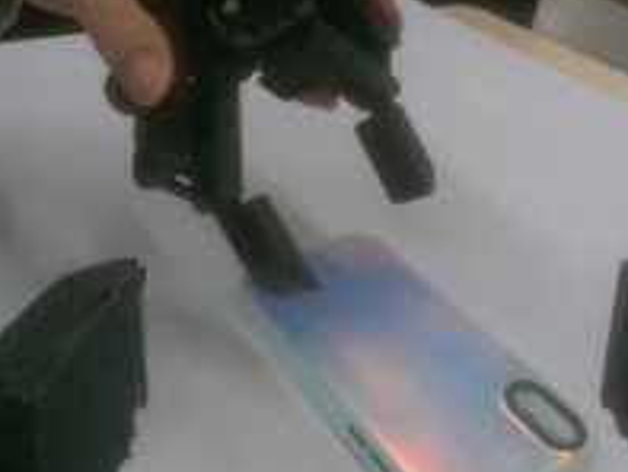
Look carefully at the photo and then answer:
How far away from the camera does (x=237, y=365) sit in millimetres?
270

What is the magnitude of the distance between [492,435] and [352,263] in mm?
109

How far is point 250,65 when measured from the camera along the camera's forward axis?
0.802ft

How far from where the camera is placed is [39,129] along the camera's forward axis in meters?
0.419

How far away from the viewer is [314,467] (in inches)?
9.13

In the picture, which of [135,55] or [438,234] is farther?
[438,234]

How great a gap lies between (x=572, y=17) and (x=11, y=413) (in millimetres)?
2878

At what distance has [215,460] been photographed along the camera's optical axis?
0.232m

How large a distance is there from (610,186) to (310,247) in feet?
0.618

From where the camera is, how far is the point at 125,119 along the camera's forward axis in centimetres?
43.5

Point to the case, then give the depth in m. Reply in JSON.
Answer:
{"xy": [422, 365], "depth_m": 0.275}

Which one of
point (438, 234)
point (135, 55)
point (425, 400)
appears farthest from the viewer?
point (438, 234)

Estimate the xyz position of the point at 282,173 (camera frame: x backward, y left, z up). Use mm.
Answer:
(-392, 18, 35)

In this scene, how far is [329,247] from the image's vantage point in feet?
1.100

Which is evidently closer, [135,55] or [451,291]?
[135,55]

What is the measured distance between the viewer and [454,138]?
1.442 ft

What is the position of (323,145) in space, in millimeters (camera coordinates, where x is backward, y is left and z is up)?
(-422, -6, 55)

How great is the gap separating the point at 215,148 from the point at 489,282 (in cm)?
15.4
